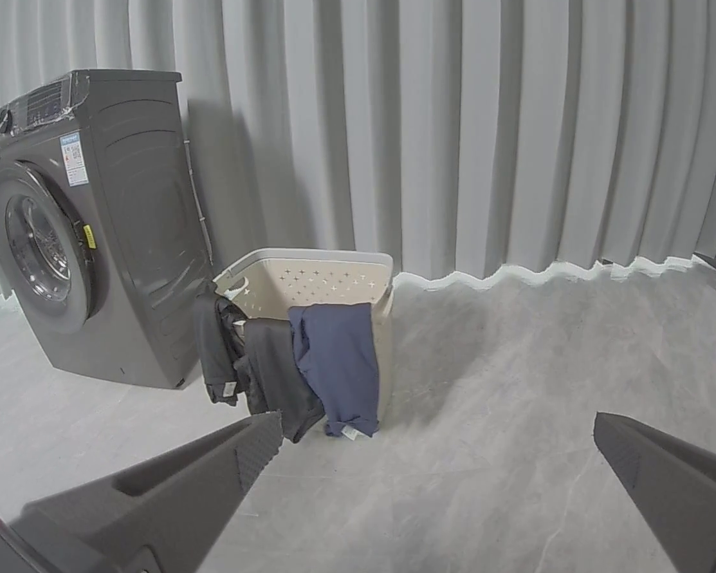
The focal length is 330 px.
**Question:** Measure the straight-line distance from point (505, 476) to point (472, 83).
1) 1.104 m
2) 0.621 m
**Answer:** 1

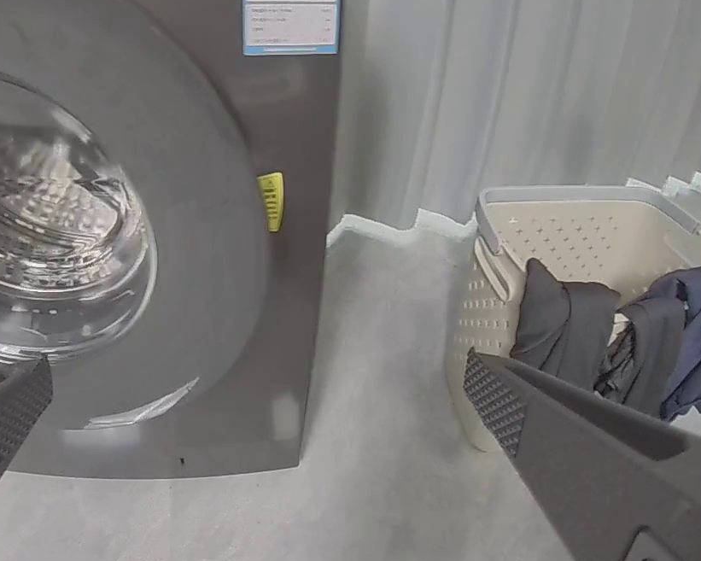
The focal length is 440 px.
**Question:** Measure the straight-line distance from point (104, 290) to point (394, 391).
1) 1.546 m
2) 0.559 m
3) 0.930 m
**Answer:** 2

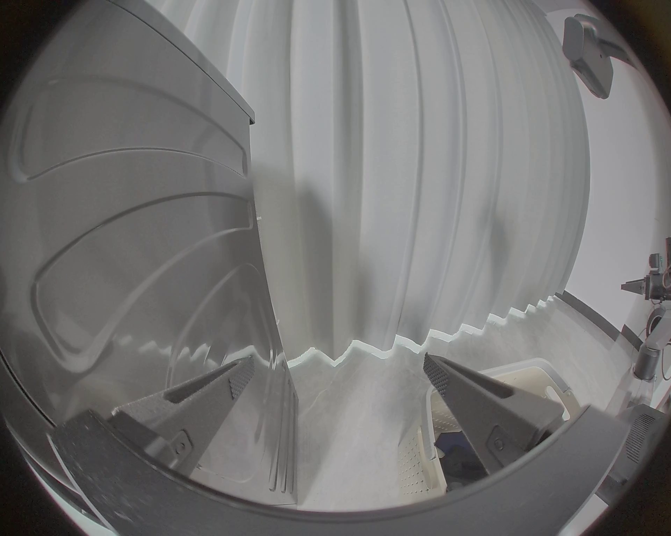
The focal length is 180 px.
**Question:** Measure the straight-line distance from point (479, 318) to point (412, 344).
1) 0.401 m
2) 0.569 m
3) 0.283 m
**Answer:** 1

